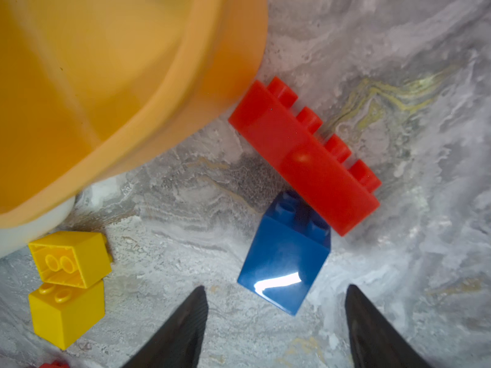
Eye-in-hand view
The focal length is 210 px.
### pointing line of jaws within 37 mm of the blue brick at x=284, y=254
Yep

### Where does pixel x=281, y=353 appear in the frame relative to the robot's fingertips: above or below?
Below

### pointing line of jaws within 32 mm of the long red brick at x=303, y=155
Nope

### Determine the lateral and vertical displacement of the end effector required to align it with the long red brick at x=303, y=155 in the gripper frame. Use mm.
Right by 13 mm; up by 59 mm

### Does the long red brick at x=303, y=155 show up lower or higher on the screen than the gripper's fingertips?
Higher

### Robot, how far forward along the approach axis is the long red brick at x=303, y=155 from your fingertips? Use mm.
About 14 mm

